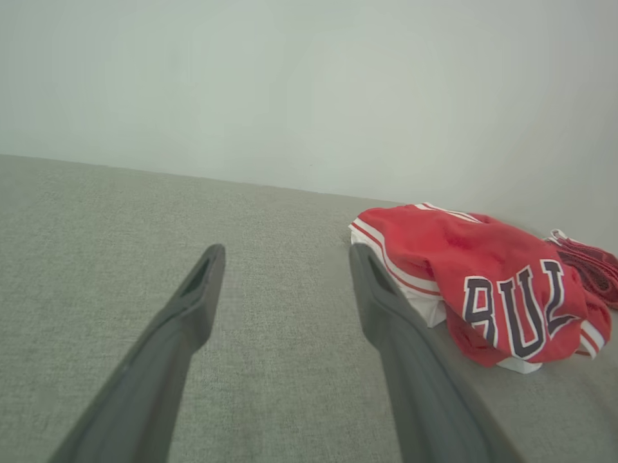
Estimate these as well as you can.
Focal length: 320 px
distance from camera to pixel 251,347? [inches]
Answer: Approx. 7.8 inches
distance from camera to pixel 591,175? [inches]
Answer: Approx. 34.1 inches
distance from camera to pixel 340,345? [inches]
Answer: Approx. 8.7 inches
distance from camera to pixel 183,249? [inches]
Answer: Approx. 10.3 inches
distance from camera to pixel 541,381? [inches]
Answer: Approx. 10.0 inches
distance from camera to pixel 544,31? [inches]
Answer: Approx. 24.8 inches
